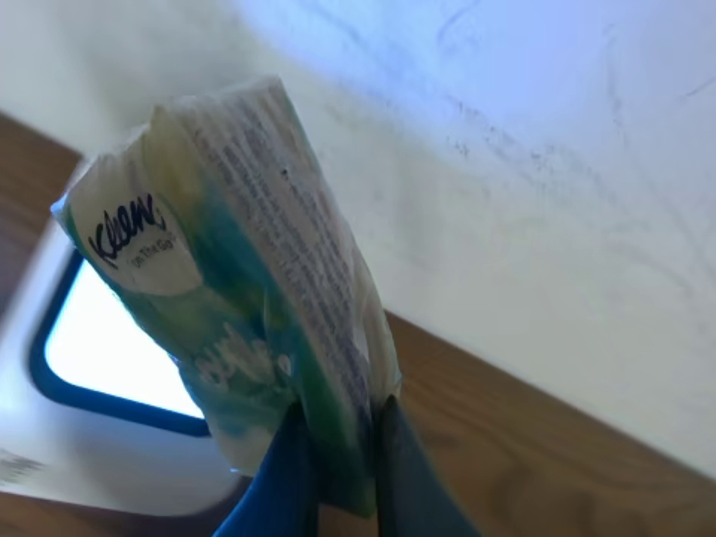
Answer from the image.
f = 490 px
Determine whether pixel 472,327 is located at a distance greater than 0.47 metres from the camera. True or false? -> false
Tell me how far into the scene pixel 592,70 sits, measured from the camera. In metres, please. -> around 0.173 metres
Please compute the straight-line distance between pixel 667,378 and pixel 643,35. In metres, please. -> around 0.281 metres
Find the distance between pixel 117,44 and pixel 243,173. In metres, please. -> around 0.149 metres
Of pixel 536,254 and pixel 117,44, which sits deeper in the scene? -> pixel 536,254
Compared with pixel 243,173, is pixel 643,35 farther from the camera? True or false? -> true
